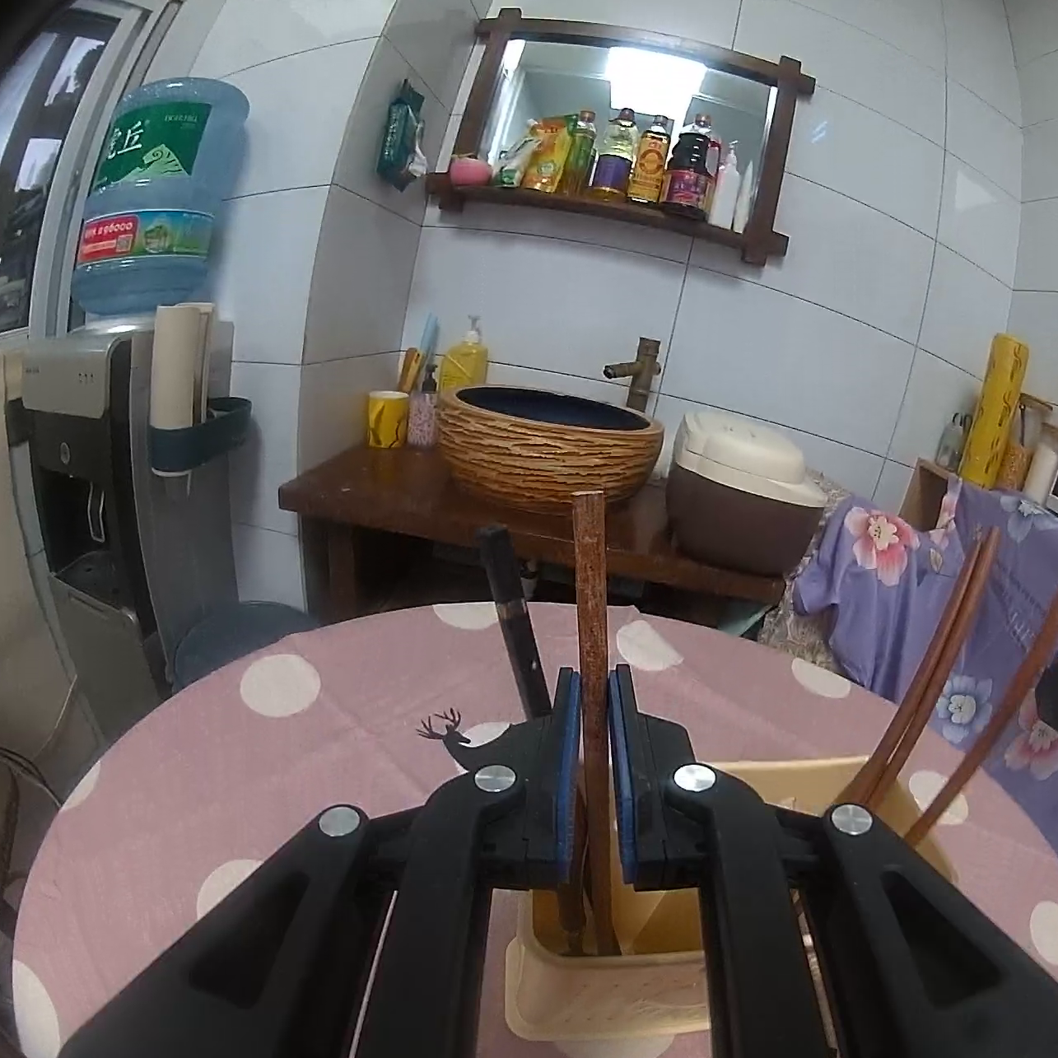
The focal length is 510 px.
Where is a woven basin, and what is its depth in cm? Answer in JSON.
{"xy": [549, 448], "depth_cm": 67.8}
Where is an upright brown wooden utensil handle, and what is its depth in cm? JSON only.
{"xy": [590, 592], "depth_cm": 11.8}
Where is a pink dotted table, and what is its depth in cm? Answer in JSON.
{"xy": [224, 783], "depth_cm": 23.5}
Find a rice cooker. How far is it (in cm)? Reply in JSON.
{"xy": [743, 493], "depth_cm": 63.1}
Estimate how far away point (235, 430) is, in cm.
60.8
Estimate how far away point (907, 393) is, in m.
1.02
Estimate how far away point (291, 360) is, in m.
0.65
